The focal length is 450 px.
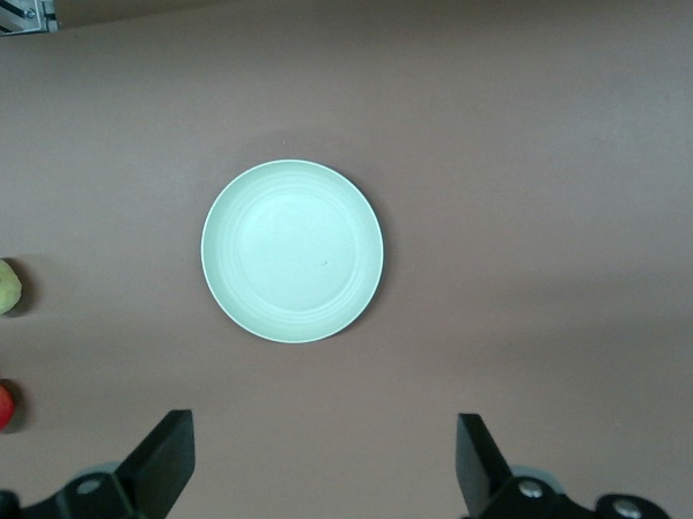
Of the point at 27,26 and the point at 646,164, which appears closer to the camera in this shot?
the point at 646,164

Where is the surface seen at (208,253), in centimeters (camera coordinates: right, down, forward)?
(-17.2, -0.7, 56.7)

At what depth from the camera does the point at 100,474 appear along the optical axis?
0.365ft

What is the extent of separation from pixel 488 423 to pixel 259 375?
1.002 feet

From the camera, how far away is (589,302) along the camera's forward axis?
0.543 metres

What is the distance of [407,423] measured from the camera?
0.581m

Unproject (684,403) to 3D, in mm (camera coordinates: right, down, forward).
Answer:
(422, 181, 542)

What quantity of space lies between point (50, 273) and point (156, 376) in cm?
20.1

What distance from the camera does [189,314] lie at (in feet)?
1.966

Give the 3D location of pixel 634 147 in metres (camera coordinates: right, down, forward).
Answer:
(0.345, -0.134, 0.521)

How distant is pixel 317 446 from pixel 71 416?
0.349 meters

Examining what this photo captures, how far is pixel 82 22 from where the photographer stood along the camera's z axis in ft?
1.888

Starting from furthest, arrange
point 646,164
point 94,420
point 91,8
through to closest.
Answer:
1. point 94,420
2. point 91,8
3. point 646,164

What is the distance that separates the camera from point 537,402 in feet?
1.841

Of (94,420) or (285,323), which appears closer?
(285,323)

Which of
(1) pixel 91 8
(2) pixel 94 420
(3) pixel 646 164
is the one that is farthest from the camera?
(2) pixel 94 420

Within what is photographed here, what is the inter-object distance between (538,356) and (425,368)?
143mm

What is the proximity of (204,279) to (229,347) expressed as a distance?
96 mm

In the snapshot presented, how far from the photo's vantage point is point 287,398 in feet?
1.955

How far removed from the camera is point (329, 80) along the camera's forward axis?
1.809 feet

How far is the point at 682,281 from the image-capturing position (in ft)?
1.738

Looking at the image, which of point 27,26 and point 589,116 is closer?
point 589,116

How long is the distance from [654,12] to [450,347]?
463 mm
